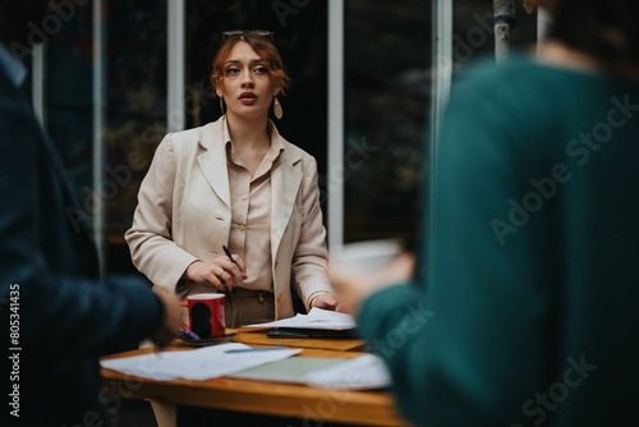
(1) Measure the red coffee cup @ 206,315 to the beige blazer @ 207,215, straight line. (Unit: feet) Leave out the unit.
Solution: 1.9
(2) The beige blazer lapel @ 283,197 or the red coffee cup: which one is farther away from the camera?
Solution: beige blazer lapel
(3) What's the z-distance of the beige blazer from the camera? (Unit: feet) Leave out the unit.
Solution: 9.6
(4) Estimate how far from the lens the white paper sheet @ 194,363 is. (Unit: feet) Leave out the unit.
Solution: 7.0
(5) What's the range from the camera to the paper on table corner @ 315,321? (Unit: feet) Leave out the unit.
Solution: 8.3
(6) Give me the depth of point 635,151. (Unit: feet) Leave out the unit.
Solution: 4.9
